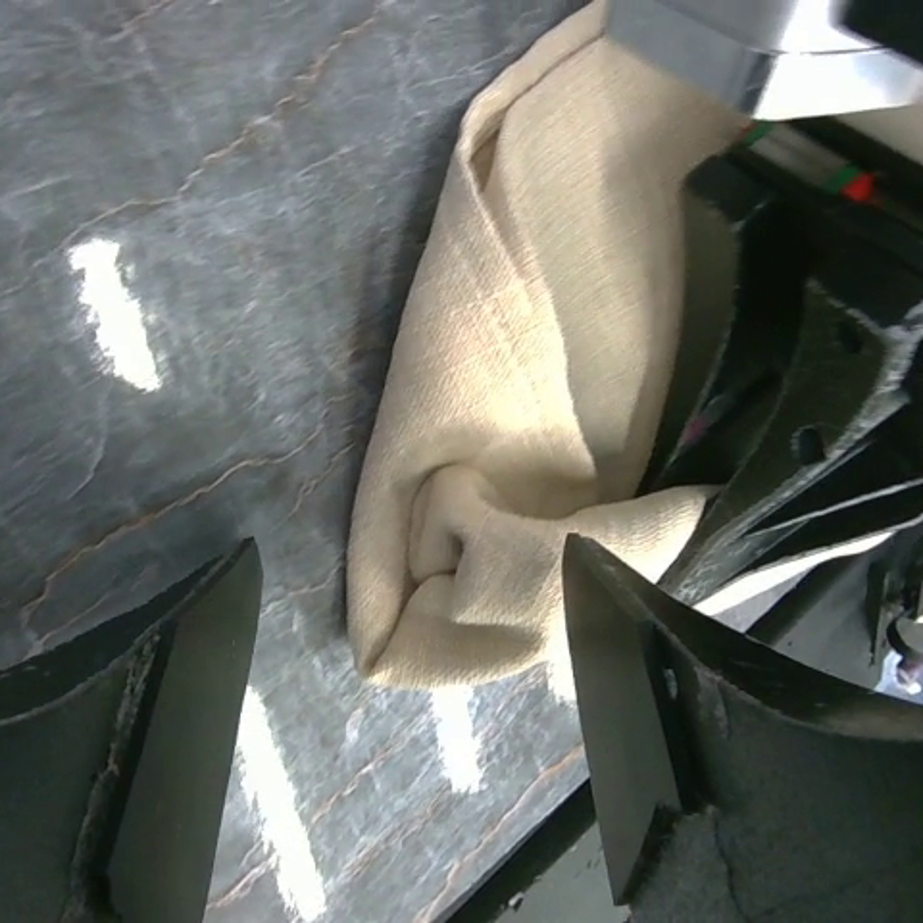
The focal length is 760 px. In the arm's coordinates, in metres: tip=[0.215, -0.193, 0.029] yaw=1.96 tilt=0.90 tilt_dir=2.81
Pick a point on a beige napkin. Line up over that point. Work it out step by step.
Beige napkin: at (537, 335)
Going straight down, the gripper lands at: (350, 531)
Error right in the image ≈ 0.043 m
Error up in the image ≈ 0.041 m
Image right, in the arm's axes = (cos(yaw), sin(yaw)) = (cos(1.96), sin(1.96)) = (-0.379, 0.925)
Image up, in the arm's axes = (-sin(yaw), cos(yaw)) = (-0.925, -0.379)
Move = error right · image right + error up · image up = 0.043 · (-0.379, 0.925) + 0.041 · (-0.925, -0.379) = (-0.054, 0.024) m
New position = tip + move = (0.215, -0.193) + (-0.054, 0.024) = (0.161, -0.169) m
Length of the move = √((-0.054)² + 0.024²) = 0.059 m
Lined up before the move (within 0.02 m)? 0.059 ≥ 0.02, so no
